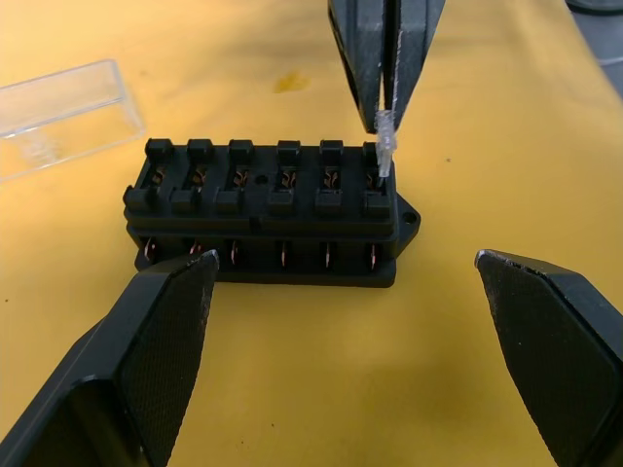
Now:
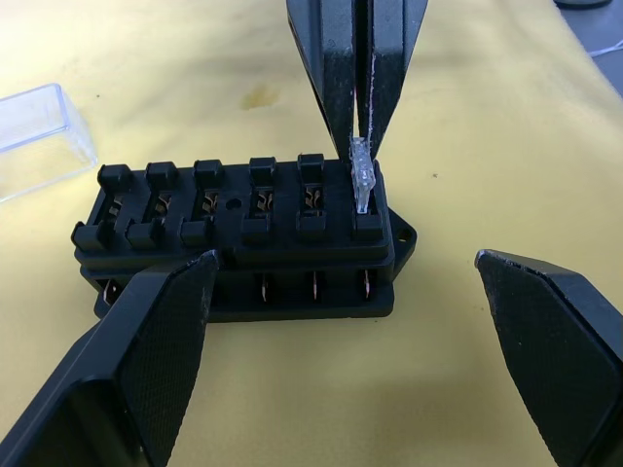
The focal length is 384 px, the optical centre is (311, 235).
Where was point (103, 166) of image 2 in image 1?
[150, 139]
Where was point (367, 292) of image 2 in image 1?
[372, 264]
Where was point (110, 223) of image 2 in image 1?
[154, 188]
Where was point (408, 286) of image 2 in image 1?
[410, 264]
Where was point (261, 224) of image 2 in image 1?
[285, 197]
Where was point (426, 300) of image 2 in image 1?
[426, 277]
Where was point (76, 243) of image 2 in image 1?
[126, 203]
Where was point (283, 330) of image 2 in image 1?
[297, 292]
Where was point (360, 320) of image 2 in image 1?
[365, 289]
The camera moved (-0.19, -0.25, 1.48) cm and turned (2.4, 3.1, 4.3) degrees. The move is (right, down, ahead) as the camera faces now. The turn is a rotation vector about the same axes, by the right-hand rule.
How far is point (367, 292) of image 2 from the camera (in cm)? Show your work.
Match in image 1: (372, 264)
Lens distortion: small
With the camera's turn undone = (372, 264) rotated by (-2.4, -3.1, -4.3) degrees = (354, 276)
Parallax in y = 276 − 292 = -16 px
Pixels from centre = 276 − 235 = 41 px
Depth = (focal length × move down − pixels from centre × move ahead) / parallax = (384 × (-0.25) − 41 × 1.48) / (-16) = (-96 − 60.68) / (-16) = -156.68 / (-16) = 9.8 cm
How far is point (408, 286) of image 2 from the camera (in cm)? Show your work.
Match in image 1: (410, 264)
Lens distortion: small
With the camera's turn undone = (410, 264) rotated by (-2.4, -3.1, -4.3) degrees = (391, 273)
Parallax in x = 391 − 408 = -17 px
Pixels from centre = 391 − 311 = 80 px
Depth = (focal length × move right − pixels from centre × move ahead) / parallax = (384 × (-0.19) − 80 × 1.48) / (-17) = (-72.96 − 118.4) / (-17) = -191.36 / (-17) = 11.3 cm
